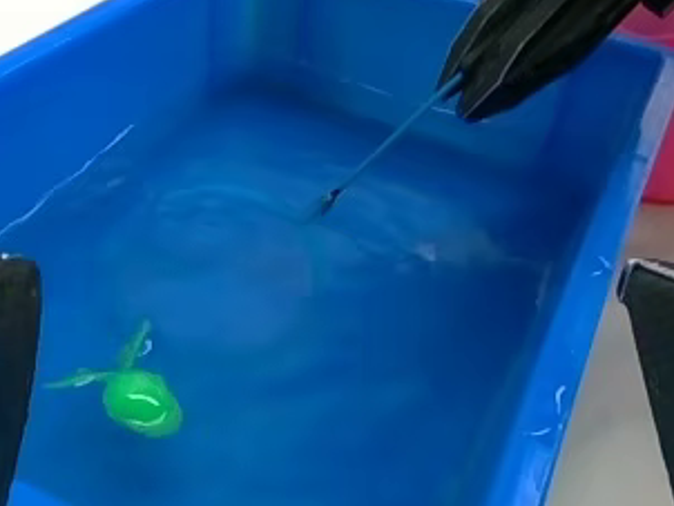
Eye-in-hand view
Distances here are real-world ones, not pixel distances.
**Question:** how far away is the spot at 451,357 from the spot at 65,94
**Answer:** 15.6 cm

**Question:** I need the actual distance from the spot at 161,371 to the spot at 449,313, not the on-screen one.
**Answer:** 10.1 cm

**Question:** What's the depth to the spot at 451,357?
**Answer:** 28.6 cm

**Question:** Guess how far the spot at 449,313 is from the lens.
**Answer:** 30.3 cm

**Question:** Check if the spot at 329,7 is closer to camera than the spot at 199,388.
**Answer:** No

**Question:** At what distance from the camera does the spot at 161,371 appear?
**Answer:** 26.2 cm

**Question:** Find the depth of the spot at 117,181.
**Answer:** 33.9 cm

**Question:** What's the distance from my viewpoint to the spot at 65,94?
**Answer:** 29.9 cm

